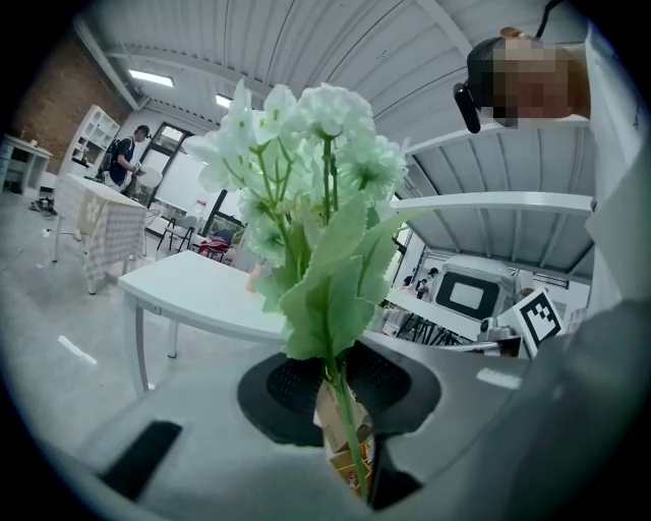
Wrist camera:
Prompt: What's the camera's distance to the point at x=226, y=301, in centimetres? Tell me briefly.
Response: The depth at the point at x=226, y=301 is 47.1 cm.

Prompt: Is it the point at x=272, y=340 or the point at x=377, y=184 that's closer to the camera? Use a full sentence.
Response: In this photo, of the point at x=272, y=340 and the point at x=377, y=184, the one closer to the camera is the point at x=377, y=184.

Prompt: Which has the larger distance to the camera, the point at x=452, y=293 or the point at x=359, y=118? Use a full sentence.
Response: Ranking the point at x=452, y=293 and the point at x=359, y=118 by depth, the farther comes out as the point at x=452, y=293.

Prompt: I want to know how far the point at x=387, y=172 is from the camera. I need it in centimetres. Use a full sentence.
Response: Along the camera's viewing axis, the point at x=387, y=172 is 8.3 cm out.

Prompt: Could you estimate how far the point at x=271, y=157 is from the camera, in centimetres? Use a full sentence.
Response: Measured from the camera, the point at x=271, y=157 is 7.3 cm away.

Prompt: If you stretched a string from the point at x=452, y=293 straight to the point at x=377, y=184, how long would it be, in centimetres? Use a full sentence.
Response: The straight-line distance between the point at x=452, y=293 and the point at x=377, y=184 is 68.1 cm.

